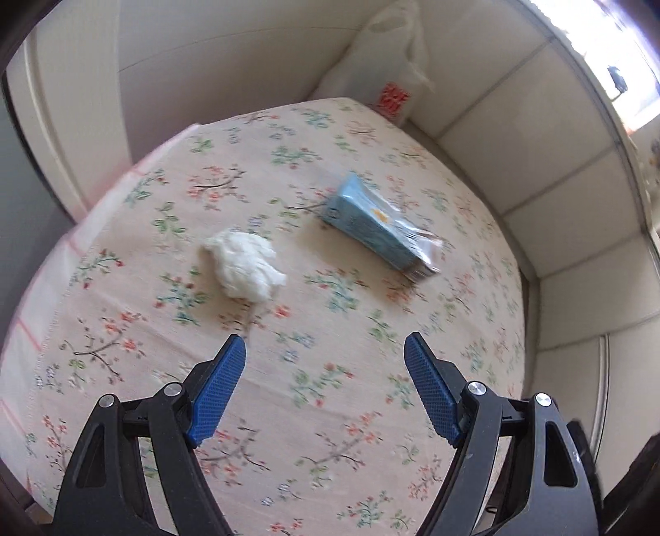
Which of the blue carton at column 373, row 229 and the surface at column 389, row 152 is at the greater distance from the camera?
surface at column 389, row 152
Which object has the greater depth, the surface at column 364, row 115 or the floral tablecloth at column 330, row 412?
surface at column 364, row 115
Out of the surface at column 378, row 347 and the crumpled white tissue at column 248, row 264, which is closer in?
crumpled white tissue at column 248, row 264
